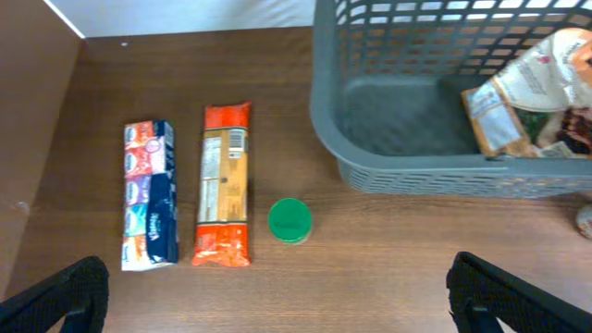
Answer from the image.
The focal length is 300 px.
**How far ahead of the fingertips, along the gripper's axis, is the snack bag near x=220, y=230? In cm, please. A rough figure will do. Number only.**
34

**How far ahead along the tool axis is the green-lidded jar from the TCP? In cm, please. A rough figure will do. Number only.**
30

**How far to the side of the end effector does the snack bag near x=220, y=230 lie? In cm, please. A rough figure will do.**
left 13

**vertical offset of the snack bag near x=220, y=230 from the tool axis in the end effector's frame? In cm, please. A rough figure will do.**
down 25

